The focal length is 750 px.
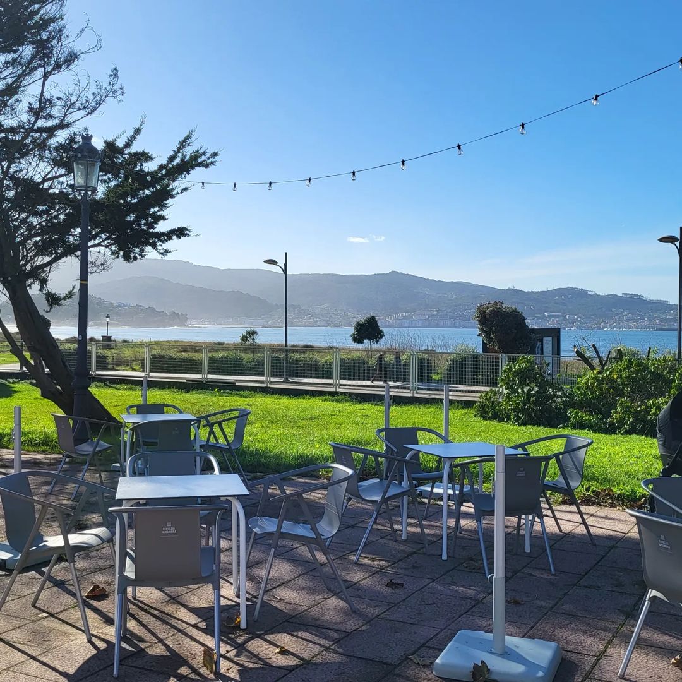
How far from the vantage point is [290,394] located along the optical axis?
70.6 feet

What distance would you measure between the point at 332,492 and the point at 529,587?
144cm

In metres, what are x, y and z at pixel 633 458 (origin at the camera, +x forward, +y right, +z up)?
(10.20, 3.96, -1.59)

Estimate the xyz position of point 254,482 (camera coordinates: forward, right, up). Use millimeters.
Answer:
(4598, -527, -866)

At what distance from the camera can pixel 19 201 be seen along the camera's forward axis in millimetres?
11711

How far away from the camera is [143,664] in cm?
353

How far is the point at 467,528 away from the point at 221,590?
251cm

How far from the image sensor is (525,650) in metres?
3.62

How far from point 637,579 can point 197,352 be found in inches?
791

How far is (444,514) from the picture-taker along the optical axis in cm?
546

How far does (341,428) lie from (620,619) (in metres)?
9.71

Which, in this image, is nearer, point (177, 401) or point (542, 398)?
point (542, 398)

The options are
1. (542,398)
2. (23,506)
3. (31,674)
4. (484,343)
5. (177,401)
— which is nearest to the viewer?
(31,674)

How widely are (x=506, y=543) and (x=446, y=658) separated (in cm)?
242

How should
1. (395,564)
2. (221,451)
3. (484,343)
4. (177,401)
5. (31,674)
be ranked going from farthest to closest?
(484,343) > (177,401) > (221,451) > (395,564) > (31,674)

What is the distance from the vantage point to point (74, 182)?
30.7 feet

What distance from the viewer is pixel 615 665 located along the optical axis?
3543mm

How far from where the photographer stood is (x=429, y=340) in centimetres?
2316

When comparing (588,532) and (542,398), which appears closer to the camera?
(588,532)

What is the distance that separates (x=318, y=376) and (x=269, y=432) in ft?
31.4

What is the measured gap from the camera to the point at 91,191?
10016 mm

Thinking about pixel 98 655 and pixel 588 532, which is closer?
pixel 98 655

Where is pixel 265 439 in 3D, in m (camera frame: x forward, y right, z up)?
(11.90, -1.19, -1.55)
